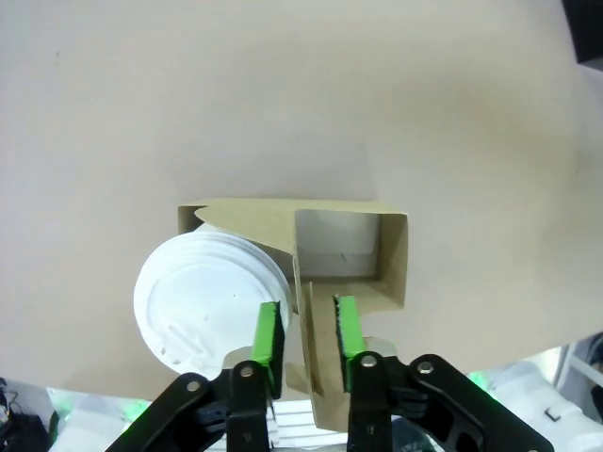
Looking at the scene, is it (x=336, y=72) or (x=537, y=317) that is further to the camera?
(x=537, y=317)

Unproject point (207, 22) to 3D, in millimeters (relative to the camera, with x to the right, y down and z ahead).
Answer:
(-99, -222, 306)

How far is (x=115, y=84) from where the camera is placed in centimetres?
30.9

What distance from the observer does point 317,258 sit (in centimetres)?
35.5

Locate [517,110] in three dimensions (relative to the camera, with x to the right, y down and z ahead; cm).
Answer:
(26.9, -15.0, 34.7)

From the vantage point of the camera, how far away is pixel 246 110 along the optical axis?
32.6cm

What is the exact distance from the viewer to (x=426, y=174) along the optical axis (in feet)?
1.154

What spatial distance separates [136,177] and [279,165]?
15.2cm

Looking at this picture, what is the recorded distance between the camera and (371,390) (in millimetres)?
91

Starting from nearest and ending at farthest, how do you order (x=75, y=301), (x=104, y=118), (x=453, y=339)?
(x=104, y=118), (x=75, y=301), (x=453, y=339)

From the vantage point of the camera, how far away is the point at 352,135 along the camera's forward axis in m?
0.339

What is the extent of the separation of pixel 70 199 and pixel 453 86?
17.82 inches

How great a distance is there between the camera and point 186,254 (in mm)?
178

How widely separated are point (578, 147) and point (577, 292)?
222 mm

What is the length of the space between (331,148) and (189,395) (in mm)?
287

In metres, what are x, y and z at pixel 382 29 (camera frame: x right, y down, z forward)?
(0.089, -0.220, 0.321)

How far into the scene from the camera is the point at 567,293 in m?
0.400

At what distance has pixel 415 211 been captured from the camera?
1.172ft

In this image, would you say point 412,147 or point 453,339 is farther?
point 453,339

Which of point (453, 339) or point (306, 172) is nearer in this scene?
point (306, 172)

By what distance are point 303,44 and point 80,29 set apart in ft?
0.880

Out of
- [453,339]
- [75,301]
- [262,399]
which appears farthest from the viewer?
[453,339]

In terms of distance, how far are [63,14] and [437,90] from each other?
1.515ft
